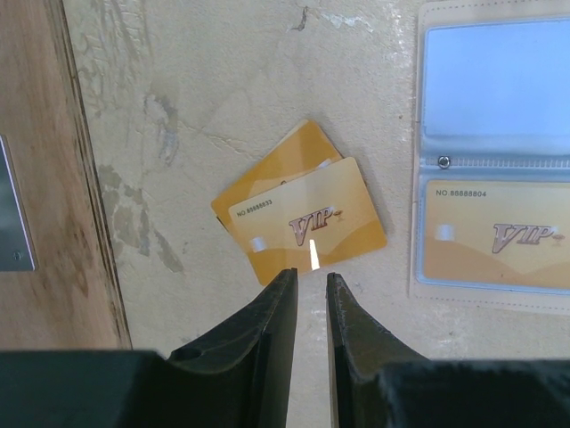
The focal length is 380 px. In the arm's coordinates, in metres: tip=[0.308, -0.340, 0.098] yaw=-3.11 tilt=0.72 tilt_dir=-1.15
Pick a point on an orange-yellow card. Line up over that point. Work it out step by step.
Orange-yellow card: pixel (303, 152)
Where the gripper would land: (356, 237)
Error right in the picture ≈ -0.032 m
Error up in the picture ≈ 0.047 m
Picture right, in the arm's axes = (cos(yaw), sin(yaw)) = (cos(-3.11), sin(-3.11)) = (-1.000, -0.032)
Picture up, in the arm's axes = (-sin(yaw), cos(yaw)) = (0.032, -1.000)
Move = error right × picture right + error up × picture up = -0.032 × (-1.000, -0.032) + 0.047 × (0.032, -1.000) = (0.034, -0.046) m
Target = tip + move = (0.308, -0.340) + (0.034, -0.046) = (0.342, -0.386) m
Distance to move = √(0.034² + (-0.046)²) = 0.057 m
Already lined up (within 0.02 m)? 0.057 ≥ 0.02, so no
